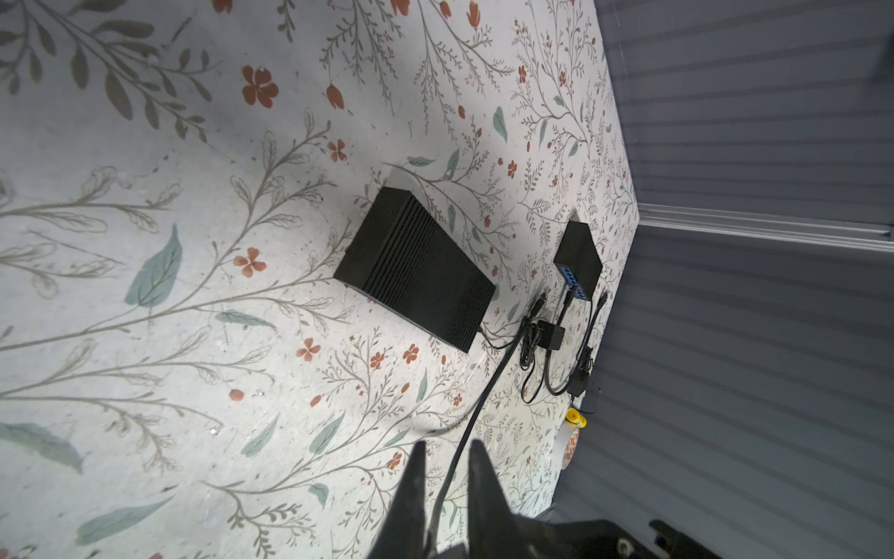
[request] I'm curious how wide the switch at x=416, y=276 is. Report lengths in mm. Say it as you would aloud.
[reply] Sixty-five millimetres
